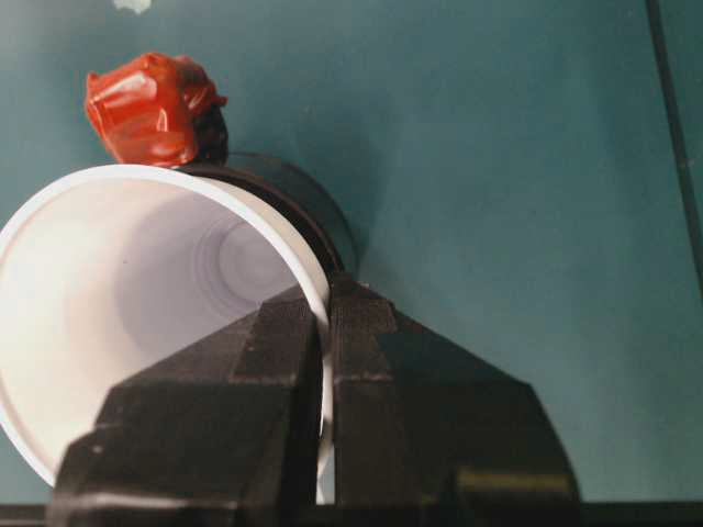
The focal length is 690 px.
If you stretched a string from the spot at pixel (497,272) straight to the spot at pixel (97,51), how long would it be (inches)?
~5.8 in

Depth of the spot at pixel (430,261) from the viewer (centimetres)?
~23.1 cm

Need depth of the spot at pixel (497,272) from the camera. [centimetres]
~23.1 cm

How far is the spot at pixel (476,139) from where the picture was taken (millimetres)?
~221 mm

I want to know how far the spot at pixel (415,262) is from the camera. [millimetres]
~231 mm

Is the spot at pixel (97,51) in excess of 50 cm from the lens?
no

